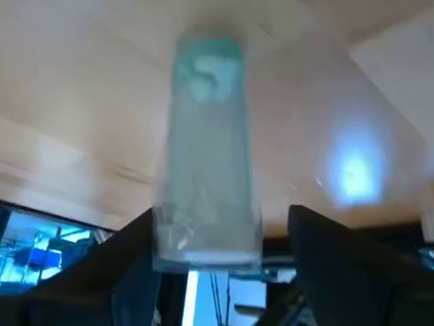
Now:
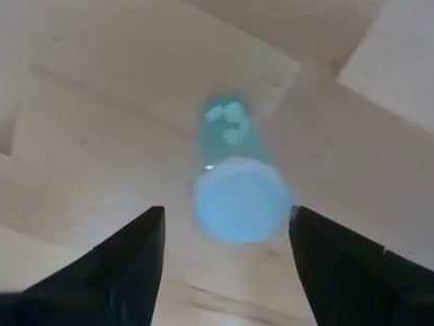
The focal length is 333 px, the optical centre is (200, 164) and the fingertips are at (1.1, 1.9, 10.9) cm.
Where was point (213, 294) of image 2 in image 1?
[141, 174]
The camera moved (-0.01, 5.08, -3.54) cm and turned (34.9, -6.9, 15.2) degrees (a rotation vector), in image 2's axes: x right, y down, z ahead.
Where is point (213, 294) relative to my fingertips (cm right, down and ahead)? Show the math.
Match in image 1: (141, 174)
Lens distortion: small
Without the rotation = (141, 174) rotated by (-34.9, 6.9, -15.2) degrees = (211, 422)
Parallax in y = 422 − 294 = 128 px
Pixels from centre = 422 − 164 = 258 px
Depth = (focal length × move down − pixels from centre × move ahead) ÷ parallax = (333 × 5.08 − 258 × (-3.54)) ÷ 128 = (1691.64 − (-913.32)) ÷ 128 = 2604.96 ÷ 128 = 20.4 cm
Right of the camera = (x − centre x) × depth ÷ focal length = (213 − 200) × 20.4 ÷ 333 = 0.8 cm
Down from the camera = (y − centre y) × depth ÷ focal length = (294 − 164) × 20.4 ÷ 333 = 8.0 cm
From the fingertips = (right, down, depth) − fingertips = (0.8, 8.0, 20.4) − (1.1, 1.9, 10.9) = (-0.3, 6.1, 9.5) cm
Would the fingertips close on that exact spot? no
